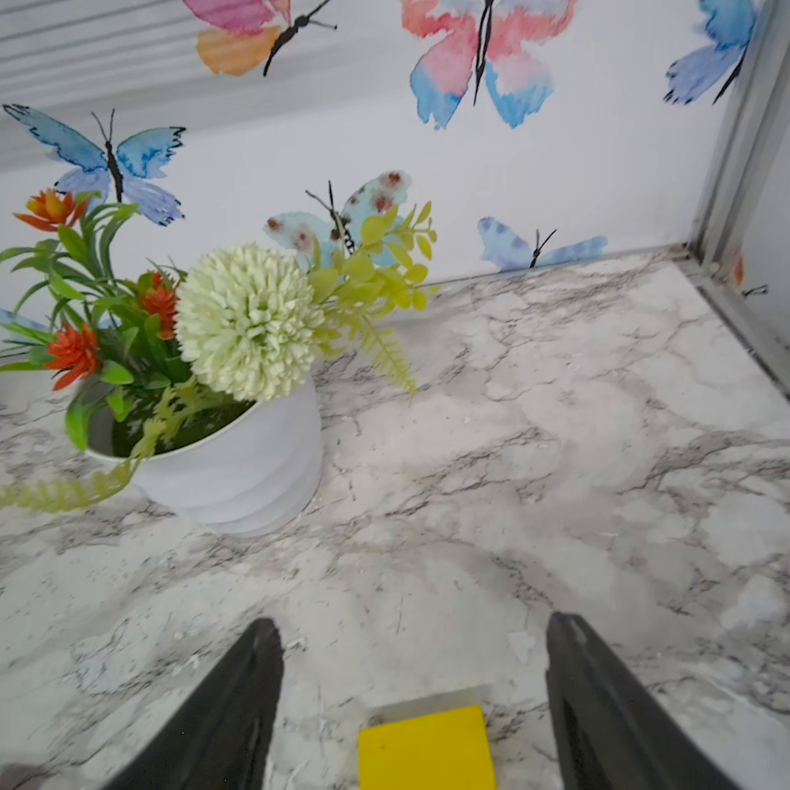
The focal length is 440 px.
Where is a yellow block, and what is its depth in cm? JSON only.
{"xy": [424, 748], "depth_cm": 20.6}
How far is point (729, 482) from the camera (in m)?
0.280
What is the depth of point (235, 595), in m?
0.278
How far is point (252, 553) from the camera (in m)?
0.295
